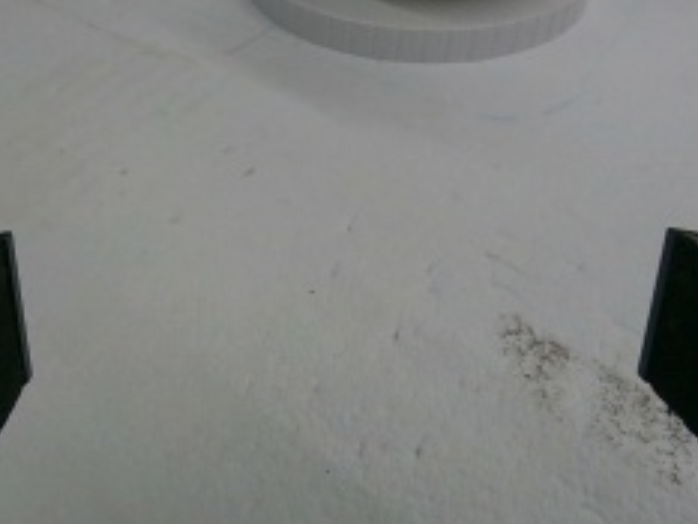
Q1. How much distance separates the camera from the spot at x=313, y=390? Answer in a sentence.
A1. It's roughly 170 mm from the lens.

Q2. between the spot at x=456, y=232 and the spot at x=501, y=25 which is further from camera
Answer in a sentence.
A2. My answer is the spot at x=501, y=25.

Q3. the depth at the spot at x=148, y=223? Tell me briefly.
A3. Close to 204 mm.

